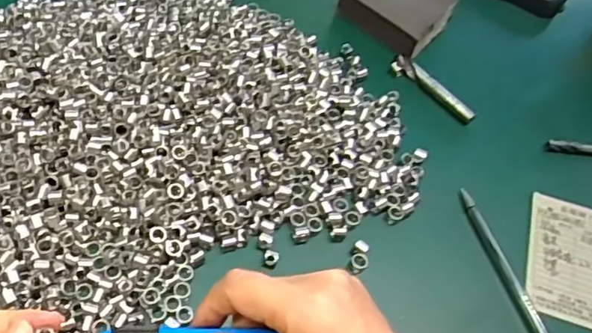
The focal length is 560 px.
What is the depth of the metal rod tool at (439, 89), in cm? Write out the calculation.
Edge pixels: (396, 59), (473, 120)
Actual size across the line of sight ~ 7.7 cm
Size in the image = sqrt((473 - 396)**2 + (120 - 59)**2) = 98 px
Depth = focal length * actual size / size in the image = 560 * 7.7 / 98 = 44.0 cm
